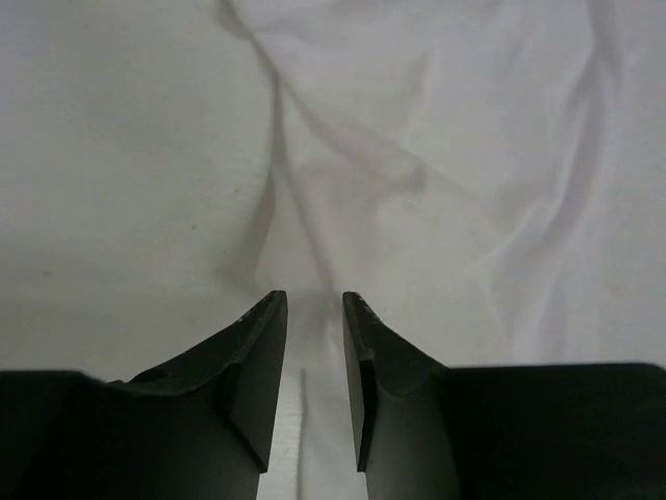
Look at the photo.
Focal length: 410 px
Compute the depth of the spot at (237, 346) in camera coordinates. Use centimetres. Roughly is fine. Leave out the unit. 9
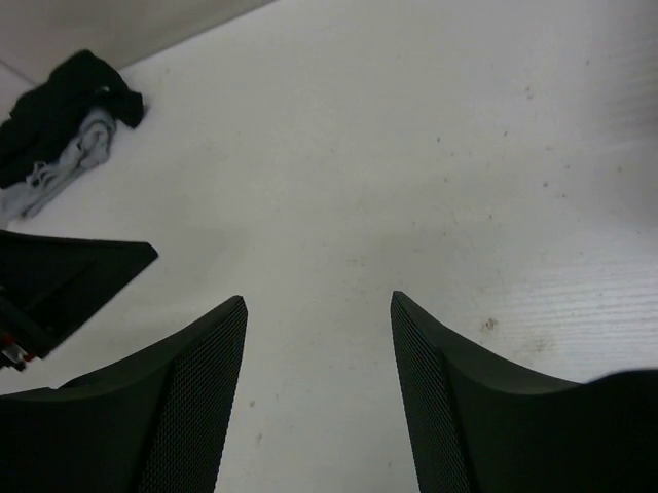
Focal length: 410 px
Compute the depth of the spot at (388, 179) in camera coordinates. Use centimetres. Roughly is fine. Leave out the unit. 35
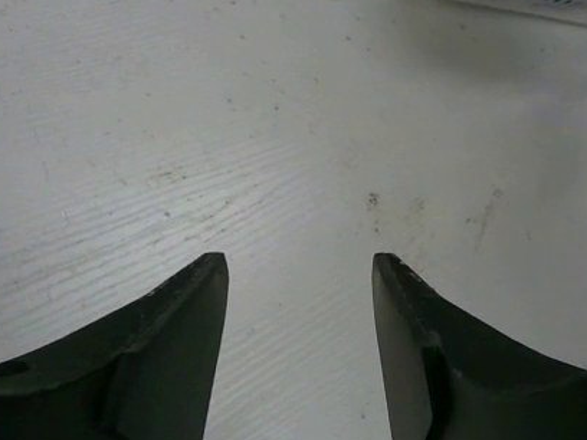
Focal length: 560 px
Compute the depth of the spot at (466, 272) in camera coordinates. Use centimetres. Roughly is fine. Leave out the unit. 33
